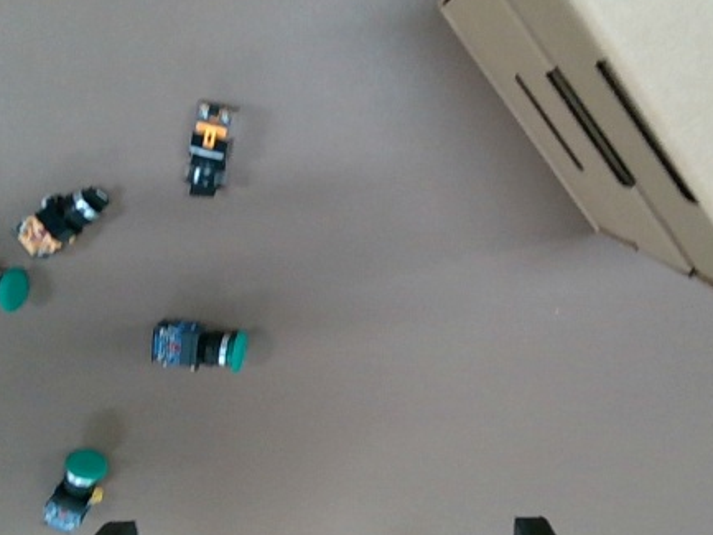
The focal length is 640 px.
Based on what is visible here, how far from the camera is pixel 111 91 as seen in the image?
1.754 ft

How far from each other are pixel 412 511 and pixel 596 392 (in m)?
0.220

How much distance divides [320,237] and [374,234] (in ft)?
0.158

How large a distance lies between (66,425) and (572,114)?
52.3cm

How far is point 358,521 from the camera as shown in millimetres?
639

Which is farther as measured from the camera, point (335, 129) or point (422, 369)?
point (422, 369)

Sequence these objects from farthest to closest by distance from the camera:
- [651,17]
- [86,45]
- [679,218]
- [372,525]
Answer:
[372,525], [86,45], [679,218], [651,17]

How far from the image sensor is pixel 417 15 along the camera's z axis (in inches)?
20.70

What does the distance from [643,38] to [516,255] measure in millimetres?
300

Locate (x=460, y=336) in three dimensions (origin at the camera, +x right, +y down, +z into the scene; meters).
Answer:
(0.097, 0.065, 0.594)

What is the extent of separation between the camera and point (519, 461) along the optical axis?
0.627 m

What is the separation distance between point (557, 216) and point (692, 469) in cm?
31.0

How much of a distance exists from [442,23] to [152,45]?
0.236 meters

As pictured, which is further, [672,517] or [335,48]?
[672,517]

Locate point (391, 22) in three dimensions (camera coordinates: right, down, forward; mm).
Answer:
(28, -199, 526)

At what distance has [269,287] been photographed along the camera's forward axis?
578mm

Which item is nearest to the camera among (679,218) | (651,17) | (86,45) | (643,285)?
(651,17)

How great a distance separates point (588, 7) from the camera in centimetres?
28.9

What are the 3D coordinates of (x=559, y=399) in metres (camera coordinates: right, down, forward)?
(0.198, 0.129, 0.612)

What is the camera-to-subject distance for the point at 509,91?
51.2 centimetres

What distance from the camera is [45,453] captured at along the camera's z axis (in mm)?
613

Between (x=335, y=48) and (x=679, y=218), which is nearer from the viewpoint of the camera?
(x=679, y=218)

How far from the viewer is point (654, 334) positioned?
0.598 meters
